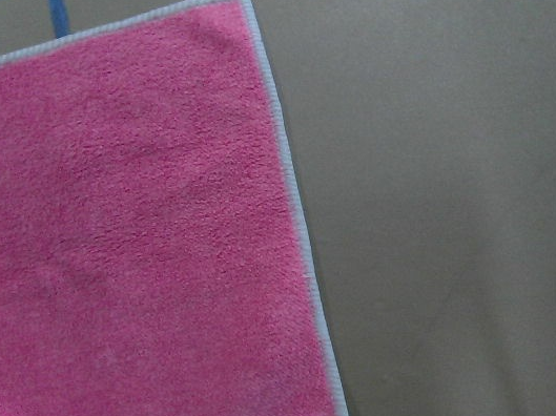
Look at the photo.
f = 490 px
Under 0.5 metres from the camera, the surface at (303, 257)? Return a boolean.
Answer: True
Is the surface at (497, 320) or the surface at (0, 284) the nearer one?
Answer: The surface at (497, 320)
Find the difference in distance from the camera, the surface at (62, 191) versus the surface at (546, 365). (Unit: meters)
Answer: 0.047 metres
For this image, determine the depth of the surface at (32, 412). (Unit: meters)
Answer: 0.258 metres
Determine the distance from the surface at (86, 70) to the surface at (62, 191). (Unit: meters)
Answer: 0.069 metres
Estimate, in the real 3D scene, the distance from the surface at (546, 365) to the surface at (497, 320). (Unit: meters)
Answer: 0.029 metres
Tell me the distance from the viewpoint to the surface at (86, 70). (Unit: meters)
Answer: 0.276 metres
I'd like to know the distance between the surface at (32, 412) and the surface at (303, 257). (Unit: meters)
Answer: 0.166 metres
